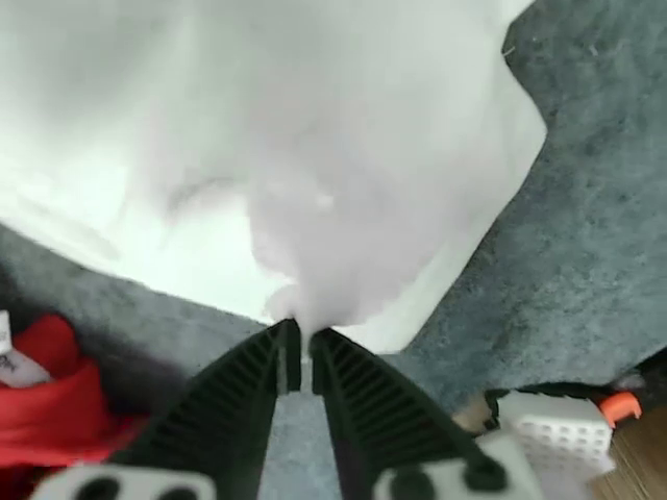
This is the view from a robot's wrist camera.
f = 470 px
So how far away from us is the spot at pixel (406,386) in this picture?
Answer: 9.7 cm.
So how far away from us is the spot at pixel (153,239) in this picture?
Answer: 14.5 cm.
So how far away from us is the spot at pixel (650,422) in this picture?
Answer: 25.8 cm.
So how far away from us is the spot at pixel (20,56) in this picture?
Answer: 11.5 cm.
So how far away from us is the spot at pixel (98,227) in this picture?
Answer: 14.1 cm.
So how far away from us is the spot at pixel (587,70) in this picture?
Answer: 14.5 cm.
